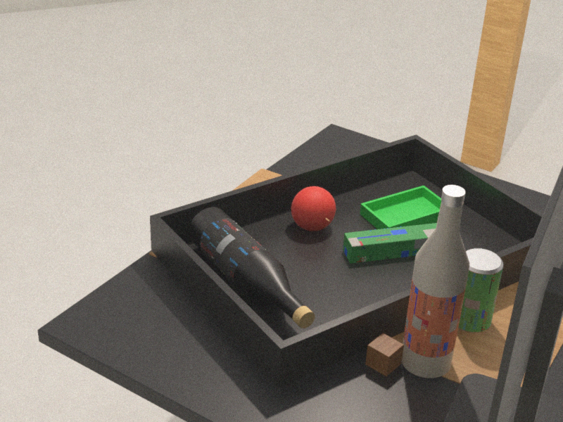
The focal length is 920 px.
Q: Could you estimate how far the bottle seen at <437, 292> is from the camera?
A: Somewhere near 1.28 meters.
Q: What's the distance from my viewpoint to the point at <51, 151>?
A: The camera is 3.19 meters from the point at <51, 151>.
Q: Which is closer to the camera if you compare the block seen at <384, 354> and the point at <480, 188>?
A: Looks like the block seen at <384, 354>.
